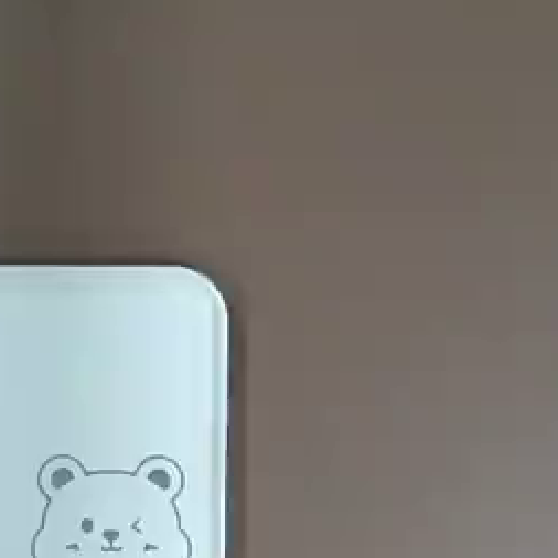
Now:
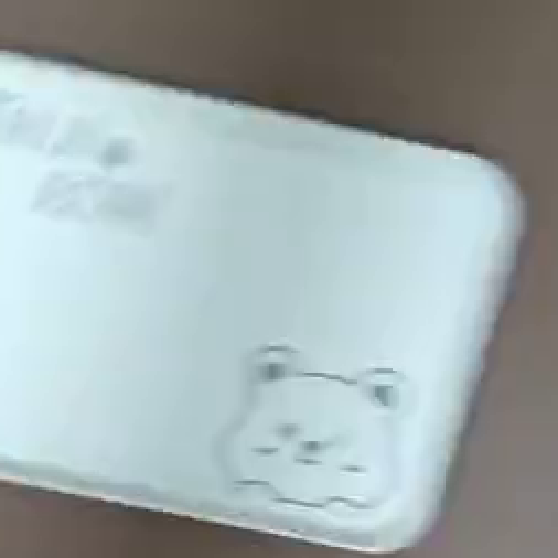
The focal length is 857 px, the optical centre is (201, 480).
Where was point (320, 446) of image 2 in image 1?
[118, 533]
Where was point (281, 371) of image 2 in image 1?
[68, 476]
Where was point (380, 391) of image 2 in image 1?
[154, 476]
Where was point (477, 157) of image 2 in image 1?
[183, 267]
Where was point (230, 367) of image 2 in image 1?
[23, 483]
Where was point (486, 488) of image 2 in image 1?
[272, 540]
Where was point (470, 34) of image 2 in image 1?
[151, 174]
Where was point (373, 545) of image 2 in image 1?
out of view
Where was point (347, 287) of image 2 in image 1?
[105, 394]
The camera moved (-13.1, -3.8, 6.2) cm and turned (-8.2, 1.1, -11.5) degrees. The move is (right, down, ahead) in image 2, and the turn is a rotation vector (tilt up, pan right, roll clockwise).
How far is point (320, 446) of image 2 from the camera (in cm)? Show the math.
In image 1: (118, 533)
Lens distortion: small
Corrected for the turn = (118, 533) rotated by (8.2, -1.1, 11.5) degrees = (105, 392)
Shift in x = 105 − 320 = -215 px
Pixels from centre = 105 − 201 = -96 px
Depth = (focal length × move right − pixels from centre × move ahead) ÷ shift = (857 × (-13.1) − (-96) × 6.2) ÷ (-215) = (-11226.7 − (-595.2)) ÷ (-215) = -10631.5 ÷ (-215) = 49.4 cm
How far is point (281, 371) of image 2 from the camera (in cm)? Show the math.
In image 1: (68, 476)
Lens distortion: small
Corrected for the turn = (68, 476) rotated by (8.2, -1.1, 11.5) degrees = (65, 324)
Shift in x = 65 − 281 = -216 px
Pixels from centre = 65 − 201 = -136 px
Depth = (focal length × move right − pixels from centre × move ahead) ÷ shift = (857 × (-13.1) − (-136) × 6.2) ÷ (-216) = (-11226.7 − (-843.2)) ÷ (-216) = -10383.5 ÷ (-216) = 48.1 cm
